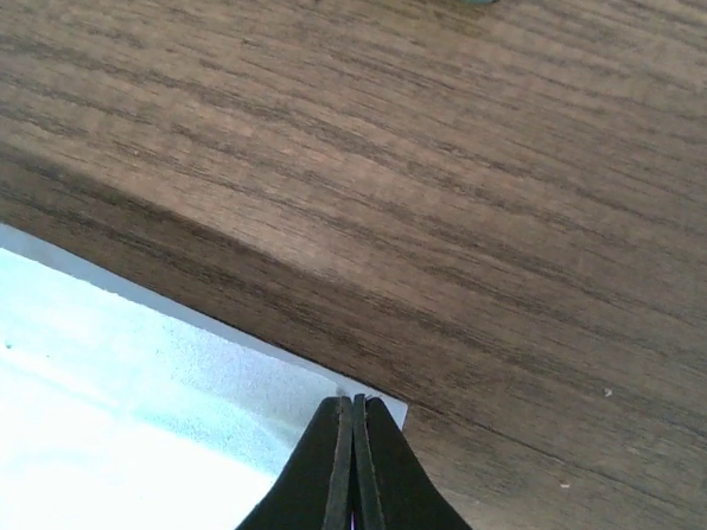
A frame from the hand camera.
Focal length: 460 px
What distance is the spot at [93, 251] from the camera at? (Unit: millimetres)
About 131 millimetres
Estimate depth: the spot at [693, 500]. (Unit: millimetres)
About 125 millimetres
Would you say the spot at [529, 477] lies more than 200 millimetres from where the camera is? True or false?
False
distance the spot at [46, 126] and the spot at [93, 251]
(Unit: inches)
About 1.6 inches
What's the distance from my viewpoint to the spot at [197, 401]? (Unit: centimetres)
About 12.7 centimetres
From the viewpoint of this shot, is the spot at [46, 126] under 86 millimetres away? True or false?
False
